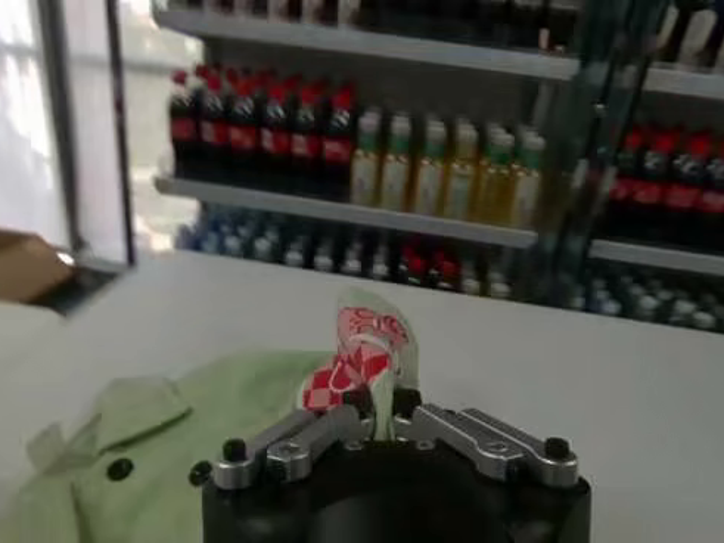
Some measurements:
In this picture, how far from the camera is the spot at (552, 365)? 502 millimeters
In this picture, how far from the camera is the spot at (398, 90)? 1291 millimeters
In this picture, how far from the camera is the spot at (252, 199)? 1107 millimeters
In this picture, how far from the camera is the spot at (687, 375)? 513 millimeters
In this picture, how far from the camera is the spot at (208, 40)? 1308 millimeters
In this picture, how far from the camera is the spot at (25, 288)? 1722 millimeters
